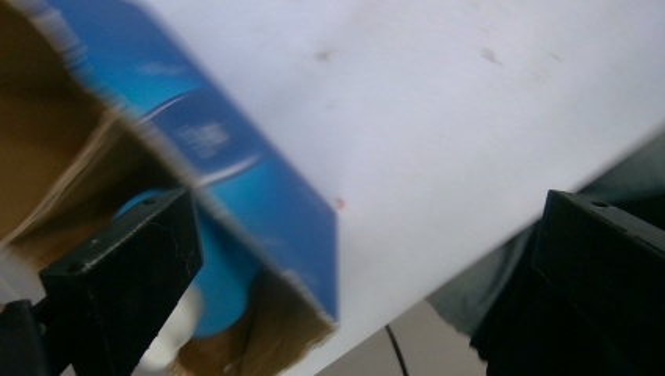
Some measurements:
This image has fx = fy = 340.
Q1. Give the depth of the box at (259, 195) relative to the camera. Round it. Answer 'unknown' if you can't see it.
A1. Roughly 8 inches.

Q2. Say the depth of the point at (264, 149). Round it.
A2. Roughly 11 inches.

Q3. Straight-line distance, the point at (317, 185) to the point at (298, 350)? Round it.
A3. Roughly 7 inches.

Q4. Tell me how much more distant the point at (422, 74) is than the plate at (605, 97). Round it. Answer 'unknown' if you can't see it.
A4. unknown

